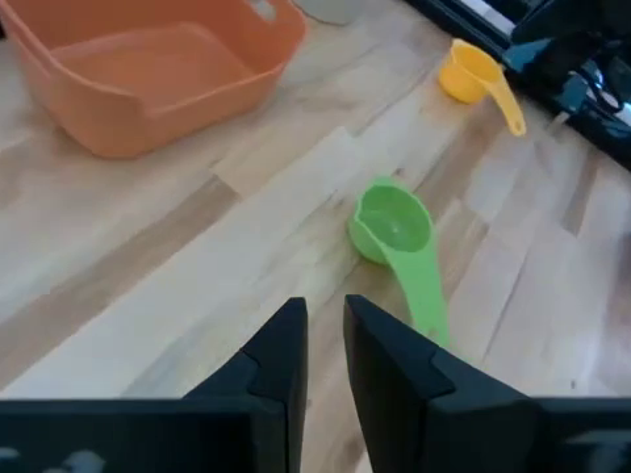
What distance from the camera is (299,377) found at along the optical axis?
0.073m

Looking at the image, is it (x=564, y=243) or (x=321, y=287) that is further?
(x=564, y=243)

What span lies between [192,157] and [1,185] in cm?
13.5

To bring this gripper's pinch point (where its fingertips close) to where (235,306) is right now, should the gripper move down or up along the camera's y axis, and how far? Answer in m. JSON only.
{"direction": "down", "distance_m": 0.027}

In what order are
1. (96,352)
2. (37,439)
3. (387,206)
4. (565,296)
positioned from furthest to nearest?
1. (565,296)
2. (387,206)
3. (96,352)
4. (37,439)

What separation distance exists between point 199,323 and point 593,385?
34.1cm

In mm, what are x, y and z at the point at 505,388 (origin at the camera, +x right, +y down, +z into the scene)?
(27, 22, 63)

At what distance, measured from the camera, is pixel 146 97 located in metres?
0.355

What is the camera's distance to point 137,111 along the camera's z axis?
0.266 metres

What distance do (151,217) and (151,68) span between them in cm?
16.5

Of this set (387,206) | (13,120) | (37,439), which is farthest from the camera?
(387,206)

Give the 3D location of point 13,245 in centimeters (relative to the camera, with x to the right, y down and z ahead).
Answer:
(-18.2, 0.5, 24.2)

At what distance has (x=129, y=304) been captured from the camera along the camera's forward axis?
253mm

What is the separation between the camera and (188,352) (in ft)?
0.827

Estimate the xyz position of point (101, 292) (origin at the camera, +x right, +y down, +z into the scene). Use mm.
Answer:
(-130, 34, 250)

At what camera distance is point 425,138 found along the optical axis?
1.619ft

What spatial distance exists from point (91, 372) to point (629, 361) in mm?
458

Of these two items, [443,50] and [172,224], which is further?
[443,50]

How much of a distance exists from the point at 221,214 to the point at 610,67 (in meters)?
0.569

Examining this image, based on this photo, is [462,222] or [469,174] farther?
[469,174]

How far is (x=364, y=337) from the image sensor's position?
8.6cm

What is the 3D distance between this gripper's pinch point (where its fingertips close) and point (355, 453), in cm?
19.1

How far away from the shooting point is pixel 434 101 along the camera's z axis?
21.50 inches

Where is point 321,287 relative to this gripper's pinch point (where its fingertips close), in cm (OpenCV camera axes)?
(0.2, 1.8, 21.3)

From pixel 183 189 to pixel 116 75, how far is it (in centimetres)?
12.9

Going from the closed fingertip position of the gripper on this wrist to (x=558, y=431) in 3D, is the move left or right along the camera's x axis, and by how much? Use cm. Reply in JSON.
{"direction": "right", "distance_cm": 1.8}

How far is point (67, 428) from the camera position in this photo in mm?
34
